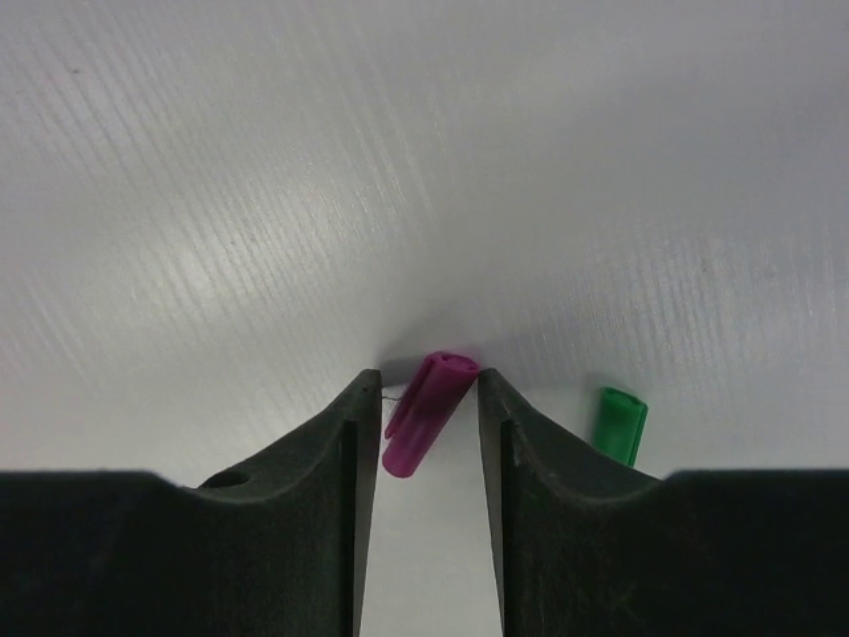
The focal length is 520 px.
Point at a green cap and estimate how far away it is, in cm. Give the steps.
Location: (620, 418)
Opposite edges: (596, 421), (641, 432)
Size in the image = sqrt((641 - 596)^2 + (432 - 421)^2) = 46 px
Actual size ≈ 1.3 cm
Distance from the camera = focal length * actual size / size in the image = 520 * 1.3 / 46 = 14.7 cm
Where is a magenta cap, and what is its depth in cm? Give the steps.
Location: (446, 374)
Opposite edges: (402, 397), (443, 424)
Size in the image = sqrt((443 - 402)^2 + (424 - 397)^2) = 49 px
Actual size ≈ 1.4 cm
Distance from the camera = focal length * actual size / size in the image = 520 * 1.4 / 49 = 14.9 cm
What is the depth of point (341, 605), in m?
0.076
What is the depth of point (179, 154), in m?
0.133
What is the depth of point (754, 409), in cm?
14.9
